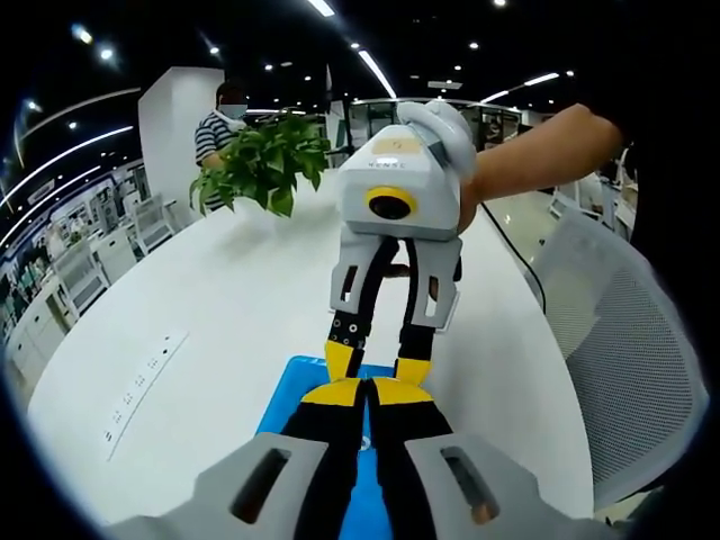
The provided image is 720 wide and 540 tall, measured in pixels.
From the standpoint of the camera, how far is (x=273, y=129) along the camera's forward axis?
0.514 m

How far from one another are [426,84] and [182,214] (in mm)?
5446

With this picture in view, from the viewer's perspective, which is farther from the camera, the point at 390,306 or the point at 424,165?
the point at 390,306

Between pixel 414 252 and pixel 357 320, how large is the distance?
6.1 centimetres

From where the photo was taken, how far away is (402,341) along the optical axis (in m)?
0.149

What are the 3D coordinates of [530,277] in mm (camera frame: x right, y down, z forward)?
(313, 11, 372)

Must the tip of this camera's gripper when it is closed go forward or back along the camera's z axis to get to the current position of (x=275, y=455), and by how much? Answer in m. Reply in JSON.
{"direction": "back", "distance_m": 0.068}

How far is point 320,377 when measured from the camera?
0.733ft

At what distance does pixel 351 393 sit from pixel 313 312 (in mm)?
265

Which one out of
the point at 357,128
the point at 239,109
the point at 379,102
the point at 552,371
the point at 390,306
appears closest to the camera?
the point at 552,371

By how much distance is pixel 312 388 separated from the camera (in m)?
0.231

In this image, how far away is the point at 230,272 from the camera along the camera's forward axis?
0.470m

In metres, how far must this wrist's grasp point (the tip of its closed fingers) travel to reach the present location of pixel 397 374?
0.033

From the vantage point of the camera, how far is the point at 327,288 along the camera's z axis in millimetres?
402

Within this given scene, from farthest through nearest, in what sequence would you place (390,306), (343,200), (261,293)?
(261,293)
(390,306)
(343,200)

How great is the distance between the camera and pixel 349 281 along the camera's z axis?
170 millimetres

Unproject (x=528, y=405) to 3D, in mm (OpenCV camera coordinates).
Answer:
(179, 147, 184)

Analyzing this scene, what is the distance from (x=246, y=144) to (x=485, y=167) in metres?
0.550

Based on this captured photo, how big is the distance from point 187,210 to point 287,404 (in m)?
3.081

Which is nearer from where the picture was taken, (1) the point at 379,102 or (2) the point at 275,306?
(2) the point at 275,306

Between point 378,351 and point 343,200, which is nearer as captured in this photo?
point 343,200

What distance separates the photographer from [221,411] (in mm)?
204

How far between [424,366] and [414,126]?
5.87 inches

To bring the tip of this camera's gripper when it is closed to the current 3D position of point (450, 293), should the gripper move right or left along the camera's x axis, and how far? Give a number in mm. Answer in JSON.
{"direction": "right", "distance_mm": 53}

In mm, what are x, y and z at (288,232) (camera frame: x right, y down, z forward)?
(-214, -110, 634)

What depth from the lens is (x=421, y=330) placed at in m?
0.148

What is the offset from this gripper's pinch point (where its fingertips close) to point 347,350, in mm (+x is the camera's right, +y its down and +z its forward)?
(-16, -5, 39)
